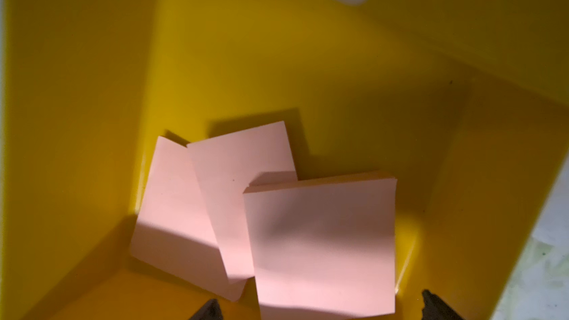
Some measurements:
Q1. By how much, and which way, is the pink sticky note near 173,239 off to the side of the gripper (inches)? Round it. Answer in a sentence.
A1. Measured left/right from the fingertips, the pink sticky note near 173,239 sits 4 inches to the left.

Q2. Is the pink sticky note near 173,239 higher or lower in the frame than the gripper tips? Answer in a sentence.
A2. The pink sticky note near 173,239 is higher in the frame.

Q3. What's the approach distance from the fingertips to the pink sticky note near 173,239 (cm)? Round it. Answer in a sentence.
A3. The gripper's remaining advance to be level with the pink sticky note near 173,239 is 5 centimetres.

